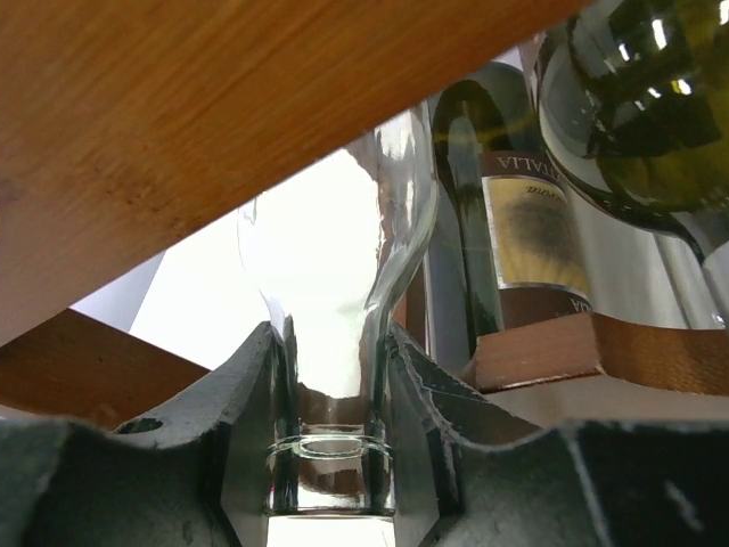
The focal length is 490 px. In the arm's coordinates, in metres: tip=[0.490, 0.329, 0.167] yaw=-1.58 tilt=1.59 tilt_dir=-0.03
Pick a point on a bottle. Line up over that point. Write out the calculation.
Bottle: pixel (505, 270)
Going straight down, the gripper lands at: (331, 330)
Gap right in the picture ≈ 0.037 m
Gap up in the picture ≈ 0.049 m
Picture right, in the arm's axes = (cos(yaw), sin(yaw)) = (cos(-1.58), sin(-1.58)) = (-0.009, -1.000)
Picture up, in the arm's axes = (-sin(yaw), cos(yaw)) = (1.000, -0.009)
Move = gap right × picture right + gap up × picture up = 0.037 × (-0.009, -1.000) + 0.049 × (1.000, -0.009) = (0.049, -0.037) m
Target = tip + move = (0.490, 0.329) + (0.049, -0.037) = (0.539, 0.292) m
Distance to move = √(0.049² + (-0.037)²) = 0.061 m
Lined up already (within 0.02 m)? 0.061 ≥ 0.02, so no
